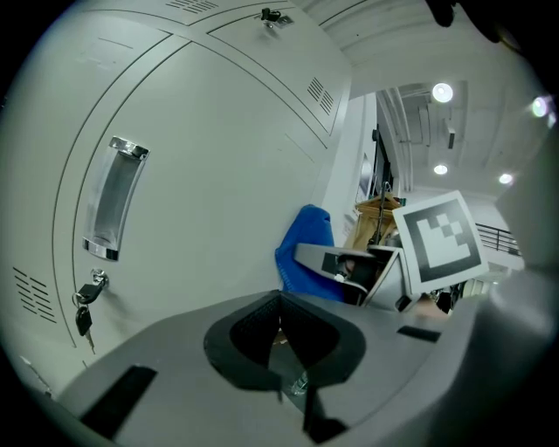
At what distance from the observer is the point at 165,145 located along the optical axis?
0.281ft

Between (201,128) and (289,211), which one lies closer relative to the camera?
(201,128)

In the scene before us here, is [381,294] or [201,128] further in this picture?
[201,128]

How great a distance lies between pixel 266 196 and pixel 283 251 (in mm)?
75

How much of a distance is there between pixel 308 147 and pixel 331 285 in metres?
0.198

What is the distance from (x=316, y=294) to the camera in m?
0.135

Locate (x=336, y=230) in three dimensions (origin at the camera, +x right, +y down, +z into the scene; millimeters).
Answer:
(550, 61, 1187)

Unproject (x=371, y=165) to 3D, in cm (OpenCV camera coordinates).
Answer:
(134.6, -85.8, 158.4)

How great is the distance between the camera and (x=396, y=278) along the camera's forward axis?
2.62 inches

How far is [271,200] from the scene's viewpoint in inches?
6.42

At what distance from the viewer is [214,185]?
4.74 inches

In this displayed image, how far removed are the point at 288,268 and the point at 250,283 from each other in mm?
56

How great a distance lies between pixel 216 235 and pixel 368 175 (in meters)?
1.982

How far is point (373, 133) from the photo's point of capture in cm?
156.1

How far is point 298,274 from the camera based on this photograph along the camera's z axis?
15.4 centimetres

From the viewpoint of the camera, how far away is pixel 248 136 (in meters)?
0.130

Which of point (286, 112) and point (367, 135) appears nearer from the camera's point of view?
point (286, 112)

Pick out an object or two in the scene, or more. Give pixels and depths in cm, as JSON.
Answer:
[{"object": "cloth", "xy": [307, 227], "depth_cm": 17.3}, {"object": "door", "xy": [218, 175], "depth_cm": 12.1}]
